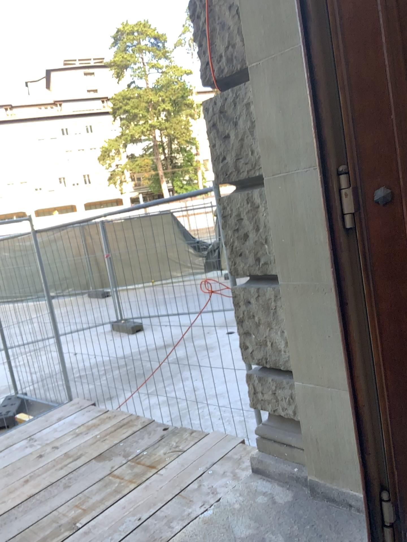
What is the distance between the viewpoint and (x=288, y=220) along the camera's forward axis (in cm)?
212

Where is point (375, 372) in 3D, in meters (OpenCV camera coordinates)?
(0.68, 0.42, 1.77)

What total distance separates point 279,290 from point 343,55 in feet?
3.65

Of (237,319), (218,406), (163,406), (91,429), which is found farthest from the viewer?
(163,406)

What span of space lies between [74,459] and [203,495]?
3.66 feet

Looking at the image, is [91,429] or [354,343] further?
[91,429]

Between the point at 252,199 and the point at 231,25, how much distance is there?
0.84 metres

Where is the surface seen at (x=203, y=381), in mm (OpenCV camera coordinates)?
(11, 1279, 4992)

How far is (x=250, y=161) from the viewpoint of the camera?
7.53 ft

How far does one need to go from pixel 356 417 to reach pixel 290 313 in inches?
21.7

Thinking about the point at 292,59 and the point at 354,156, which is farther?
the point at 292,59

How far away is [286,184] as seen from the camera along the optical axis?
2084 mm

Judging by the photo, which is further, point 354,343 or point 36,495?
point 36,495

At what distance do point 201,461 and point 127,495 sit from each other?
50 cm

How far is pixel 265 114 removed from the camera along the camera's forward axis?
2113mm

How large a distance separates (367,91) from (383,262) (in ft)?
2.01

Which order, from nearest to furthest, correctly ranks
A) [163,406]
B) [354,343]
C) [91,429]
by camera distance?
[354,343]
[91,429]
[163,406]

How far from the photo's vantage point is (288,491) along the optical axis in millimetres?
2395

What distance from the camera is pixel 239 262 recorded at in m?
2.47

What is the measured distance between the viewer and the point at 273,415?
2523 mm

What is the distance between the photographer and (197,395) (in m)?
4.64

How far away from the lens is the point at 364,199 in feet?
5.48

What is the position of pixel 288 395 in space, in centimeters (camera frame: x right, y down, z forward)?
(46, 70, 242)
